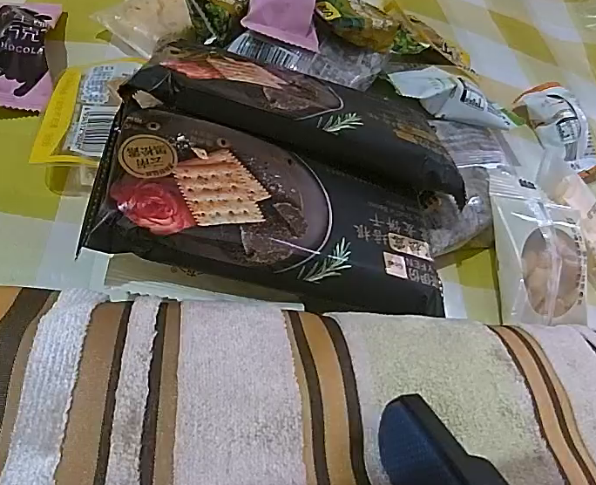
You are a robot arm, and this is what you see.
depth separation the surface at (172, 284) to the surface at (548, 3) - 26.6 centimetres
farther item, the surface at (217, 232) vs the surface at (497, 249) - the surface at (497, 249)
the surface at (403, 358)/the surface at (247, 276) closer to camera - the surface at (403, 358)
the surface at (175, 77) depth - 17.2 centimetres
